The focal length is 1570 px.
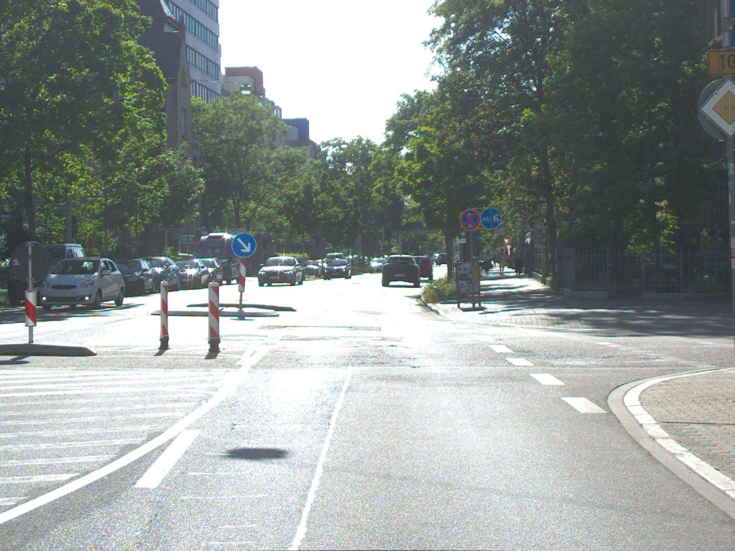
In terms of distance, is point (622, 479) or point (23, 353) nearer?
point (622, 479)

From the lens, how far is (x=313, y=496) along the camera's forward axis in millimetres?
9532

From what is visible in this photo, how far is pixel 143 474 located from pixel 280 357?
11287 millimetres

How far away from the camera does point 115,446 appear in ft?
39.3

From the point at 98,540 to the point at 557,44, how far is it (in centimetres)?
5020

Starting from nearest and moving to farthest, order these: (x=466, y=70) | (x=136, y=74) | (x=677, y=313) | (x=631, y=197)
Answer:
(x=677, y=313) < (x=631, y=197) < (x=136, y=74) < (x=466, y=70)

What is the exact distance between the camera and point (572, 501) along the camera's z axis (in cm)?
957

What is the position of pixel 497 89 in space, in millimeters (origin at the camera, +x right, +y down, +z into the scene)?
(4651, -6618, 56265)

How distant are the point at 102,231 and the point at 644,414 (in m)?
66.6

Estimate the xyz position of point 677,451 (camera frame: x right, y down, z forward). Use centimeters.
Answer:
(235, 133, 1196)

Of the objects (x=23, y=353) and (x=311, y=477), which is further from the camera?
(x=23, y=353)

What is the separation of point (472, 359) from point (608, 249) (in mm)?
29213

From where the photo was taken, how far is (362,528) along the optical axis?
8515mm

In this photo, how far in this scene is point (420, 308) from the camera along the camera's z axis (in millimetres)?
43059

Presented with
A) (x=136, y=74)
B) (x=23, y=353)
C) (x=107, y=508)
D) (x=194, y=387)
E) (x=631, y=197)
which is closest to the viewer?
(x=107, y=508)

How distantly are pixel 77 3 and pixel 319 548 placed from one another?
47717 millimetres

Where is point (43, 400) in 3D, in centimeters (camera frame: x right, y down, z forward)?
(-316, 121, 1539)

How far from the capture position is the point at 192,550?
7974mm

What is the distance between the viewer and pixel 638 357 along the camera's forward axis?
860 inches

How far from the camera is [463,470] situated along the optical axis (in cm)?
1074

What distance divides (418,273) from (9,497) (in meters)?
66.3

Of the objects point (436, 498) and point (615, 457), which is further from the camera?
point (615, 457)

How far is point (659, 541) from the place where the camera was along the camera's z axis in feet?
27.0
